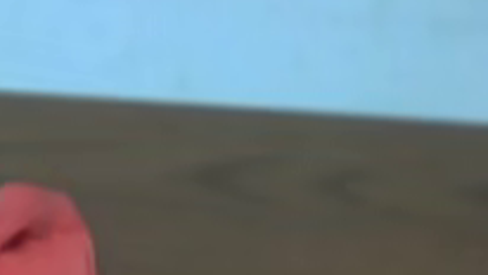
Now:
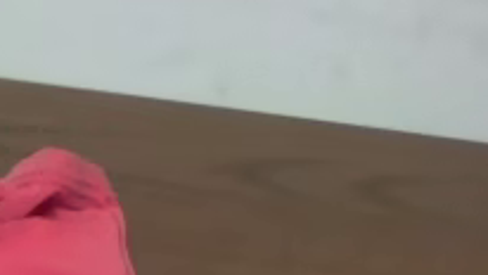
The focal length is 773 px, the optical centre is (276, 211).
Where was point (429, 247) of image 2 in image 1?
[393, 246]
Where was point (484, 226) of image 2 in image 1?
[446, 217]
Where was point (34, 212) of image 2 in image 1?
[4, 248]
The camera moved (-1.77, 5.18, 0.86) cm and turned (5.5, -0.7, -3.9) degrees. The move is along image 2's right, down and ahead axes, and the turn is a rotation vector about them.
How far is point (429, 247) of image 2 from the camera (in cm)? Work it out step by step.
Same point in image 1: (393, 246)
Lens distortion: small
Without the rotation = (393, 246) rotated by (-5.5, 0.7, 3.9) degrees = (399, 329)
Disparity in y = 329 - 247 = 82 px
Pixels from centre = 329 - 211 = 118 px
Depth = (focal length * move down - pixels from centre * move ahead) / disparity = (773 * 5.18 - 118 * 0.86) / 82 = (4004.14 - 101.48) / 82 = 3902.66 / 82 = 47.6 cm
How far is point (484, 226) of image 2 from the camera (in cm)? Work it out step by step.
Same point in image 1: (446, 217)
Lens distortion: small
Without the rotation = (446, 217) rotated by (-5.5, 0.7, 3.9) degrees = (454, 304)
Disparity in y = 304 - 226 = 78 px
Pixels from centre = 304 - 211 = 93 px
Depth = (focal length * move down - pixels from centre * move ahead) / disparity = (773 * 5.18 - 93 * 0.86) / 78 = (4004.14 - 79.98) / 78 = 3924.16 / 78 = 50.3 cm
